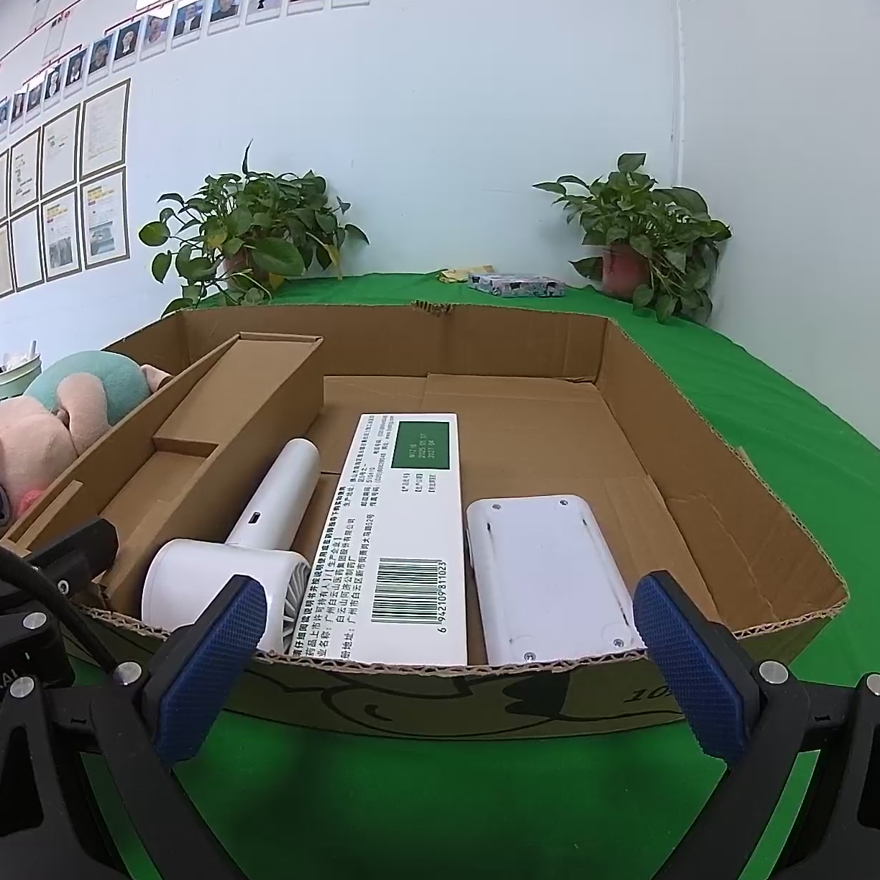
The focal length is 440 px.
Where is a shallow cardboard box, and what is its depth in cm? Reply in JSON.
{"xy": [699, 446], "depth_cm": 22.4}
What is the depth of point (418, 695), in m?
0.109
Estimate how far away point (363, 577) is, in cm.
16.2
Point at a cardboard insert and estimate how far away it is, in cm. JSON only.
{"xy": [195, 446], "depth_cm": 23.2}
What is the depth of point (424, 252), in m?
1.076
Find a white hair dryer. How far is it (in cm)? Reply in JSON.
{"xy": [253, 532], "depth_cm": 17.8}
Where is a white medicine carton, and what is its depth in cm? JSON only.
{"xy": [408, 525], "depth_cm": 18.7}
